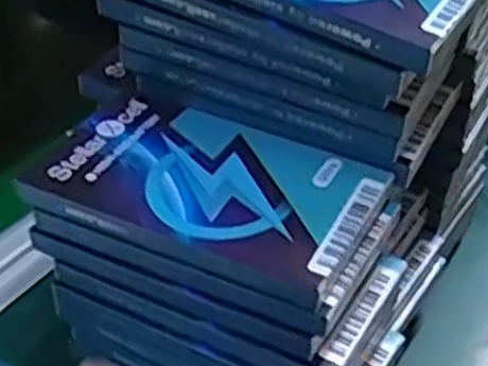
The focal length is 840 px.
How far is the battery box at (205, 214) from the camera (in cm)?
34.9
